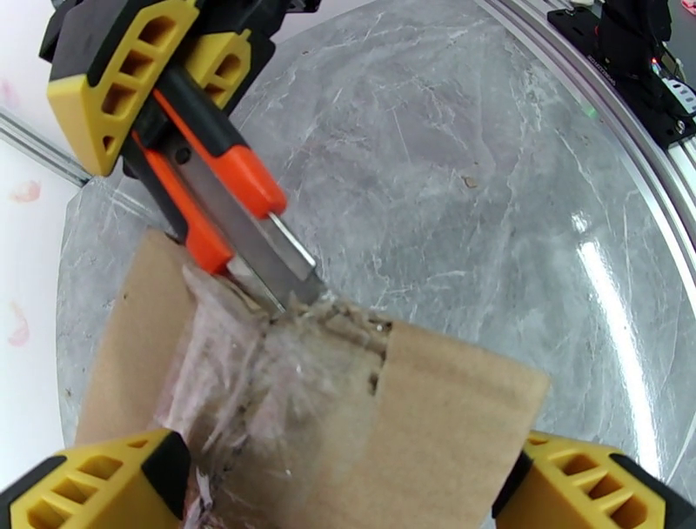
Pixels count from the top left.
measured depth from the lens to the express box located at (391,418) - 3 inches.
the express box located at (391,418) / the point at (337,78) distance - 14 inches.
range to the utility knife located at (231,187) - 3 inches.
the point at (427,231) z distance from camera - 10 inches.
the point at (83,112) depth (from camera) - 3 inches.
